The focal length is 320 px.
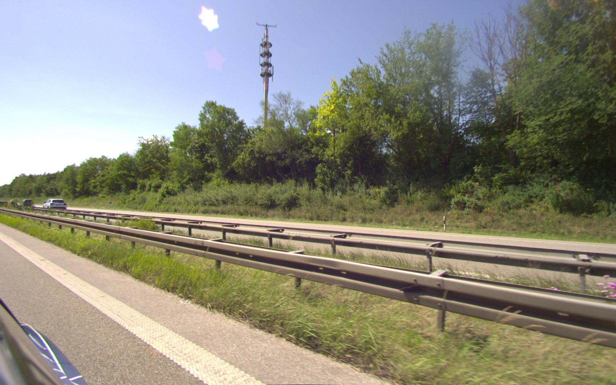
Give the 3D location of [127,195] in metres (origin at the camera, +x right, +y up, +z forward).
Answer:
(-39.51, -0.97, 72.07)

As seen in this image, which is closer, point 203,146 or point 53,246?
point 53,246

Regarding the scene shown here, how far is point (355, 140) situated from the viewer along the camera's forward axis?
31936 mm

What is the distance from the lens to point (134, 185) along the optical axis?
77056 millimetres

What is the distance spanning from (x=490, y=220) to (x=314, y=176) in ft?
68.4

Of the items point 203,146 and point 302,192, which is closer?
point 302,192

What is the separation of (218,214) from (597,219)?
125ft

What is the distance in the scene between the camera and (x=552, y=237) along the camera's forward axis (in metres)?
17.9

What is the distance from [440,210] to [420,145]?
649cm

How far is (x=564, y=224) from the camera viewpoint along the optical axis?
19.8 metres

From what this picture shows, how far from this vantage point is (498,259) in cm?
472

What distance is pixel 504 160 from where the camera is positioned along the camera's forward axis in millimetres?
27626

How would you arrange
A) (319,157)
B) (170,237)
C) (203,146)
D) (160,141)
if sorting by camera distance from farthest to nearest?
(160,141) → (203,146) → (319,157) → (170,237)

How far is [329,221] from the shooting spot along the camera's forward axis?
3106cm

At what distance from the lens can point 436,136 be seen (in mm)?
28904

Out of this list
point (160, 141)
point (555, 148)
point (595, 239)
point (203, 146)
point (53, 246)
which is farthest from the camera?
point (160, 141)

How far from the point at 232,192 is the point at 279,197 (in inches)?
377

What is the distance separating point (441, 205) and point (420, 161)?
7.91m

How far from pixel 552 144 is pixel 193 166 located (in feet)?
160

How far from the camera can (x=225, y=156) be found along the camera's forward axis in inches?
2089

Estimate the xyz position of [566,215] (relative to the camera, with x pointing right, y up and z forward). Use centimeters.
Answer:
(1677, -147, 2042)

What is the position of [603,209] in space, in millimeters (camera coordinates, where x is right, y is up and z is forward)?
(18206, -1093, 19420)
